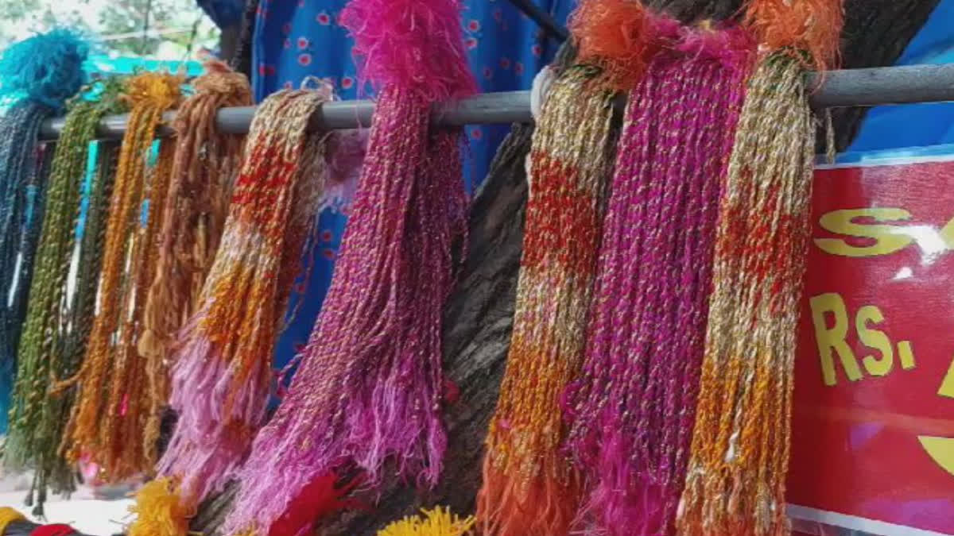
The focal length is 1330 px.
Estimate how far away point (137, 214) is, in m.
1.547
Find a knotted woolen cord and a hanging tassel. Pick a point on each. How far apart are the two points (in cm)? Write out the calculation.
Knotted woolen cord: at (654, 284), depth: about 116.9 cm
Hanging tassel: at (122, 293), depth: about 154.5 cm
Difference in the image plane: about 56.8 cm
Depth difference = 154.5 - 116.9 = 37.6 cm
Straight-line distance = sqrt(difference in the image plane^2 + depth difference^2) = sqrt(56.8^2 + 37.6^2) = 68.1 cm
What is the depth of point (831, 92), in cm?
115.1
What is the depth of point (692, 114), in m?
1.180
